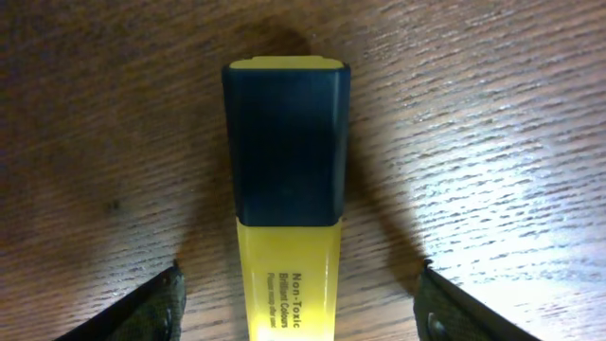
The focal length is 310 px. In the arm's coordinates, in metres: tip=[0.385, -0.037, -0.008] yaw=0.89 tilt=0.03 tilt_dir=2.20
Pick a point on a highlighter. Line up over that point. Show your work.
Highlighter: at (285, 91)
Where the gripper would land: (299, 282)
Offset right in the image ≈ -0.003 m
Offset up in the image ≈ 0.061 m
Image right, in the arm's axes = (cos(yaw), sin(yaw)) = (cos(0.89), sin(0.89)) = (0.629, 0.777)
Image up, in the arm's axes = (-sin(yaw), cos(yaw)) = (-0.777, 0.629)
Move = offset right * image right + offset up * image up = -0.003 * (0.629, 0.777) + 0.061 * (-0.777, 0.629) = (-0.049, 0.036) m
Target = tip + move = (0.385, -0.037) + (-0.049, 0.036) = (0.336, -0.001) m
Distance to move = sqrt((-0.049)^2 + 0.036^2) = 0.061 m
Already lined up (within 0.02 m)? 0.061 >= 0.02, so no
